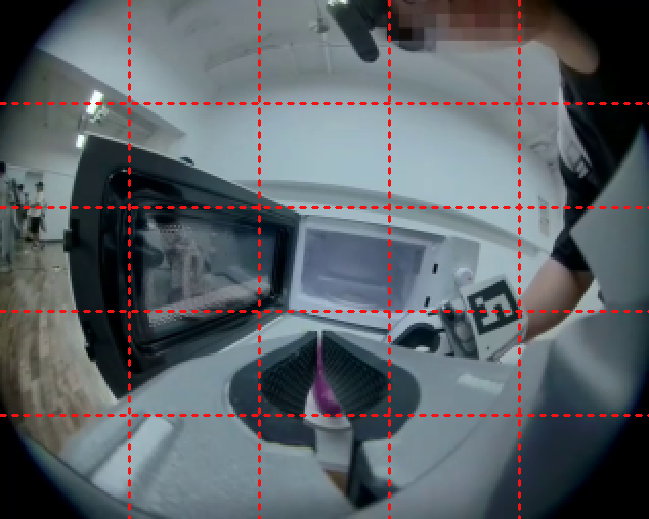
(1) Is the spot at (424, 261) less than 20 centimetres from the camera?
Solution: no
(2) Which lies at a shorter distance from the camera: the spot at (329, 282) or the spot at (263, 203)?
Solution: spot at (263, 203)
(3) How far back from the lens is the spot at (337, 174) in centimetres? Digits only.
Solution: 126.0
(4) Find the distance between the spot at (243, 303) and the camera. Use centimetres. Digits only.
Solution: 24.4
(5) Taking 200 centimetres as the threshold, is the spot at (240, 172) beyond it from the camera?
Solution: no
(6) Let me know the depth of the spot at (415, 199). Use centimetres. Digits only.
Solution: 117.8
